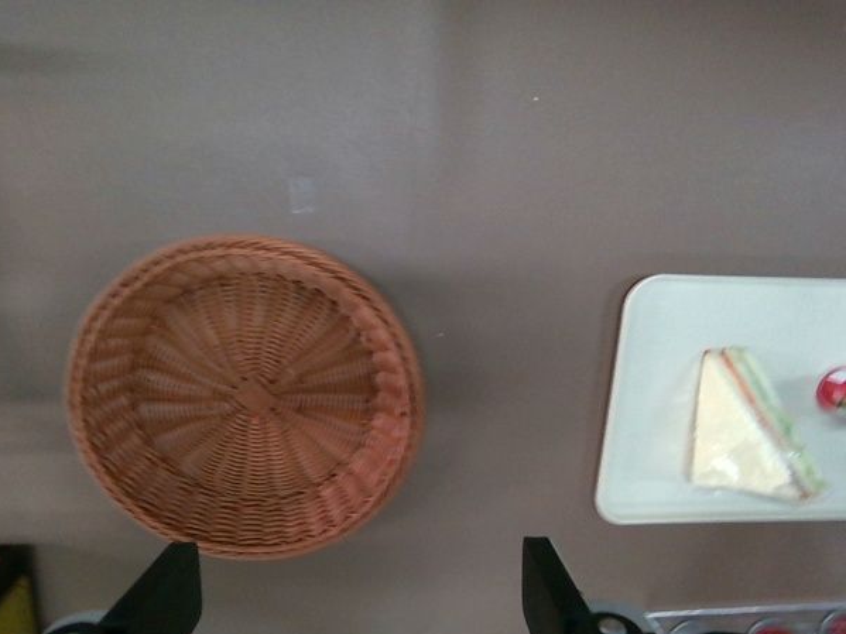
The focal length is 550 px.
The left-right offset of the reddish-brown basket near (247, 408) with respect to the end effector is 12.7 centimetres to the left.
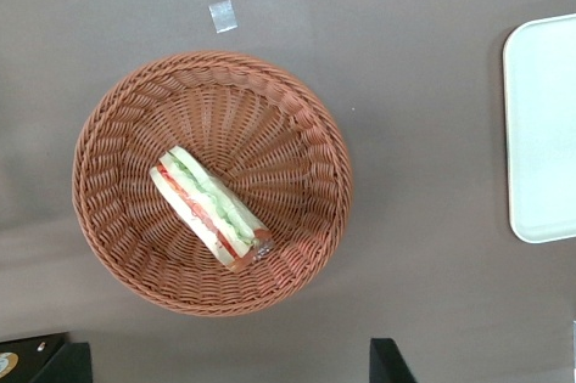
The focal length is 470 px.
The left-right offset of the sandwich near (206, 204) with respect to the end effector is 4.3 centimetres to the left.
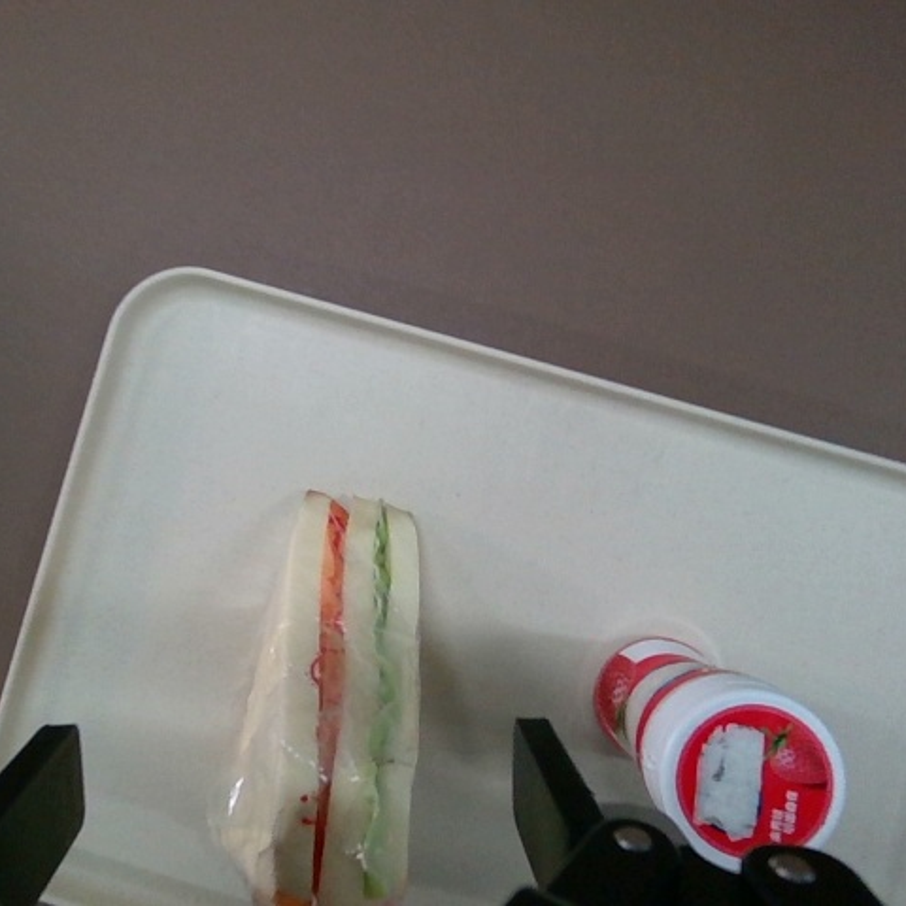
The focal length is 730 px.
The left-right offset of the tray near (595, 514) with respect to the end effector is 11.4 centimetres to the right.
